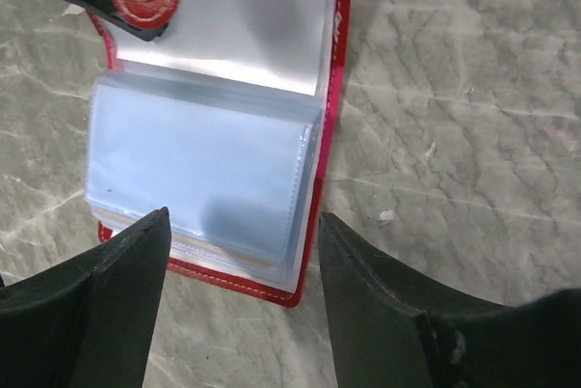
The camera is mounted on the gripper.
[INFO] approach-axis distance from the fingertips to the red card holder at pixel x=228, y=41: 62 mm
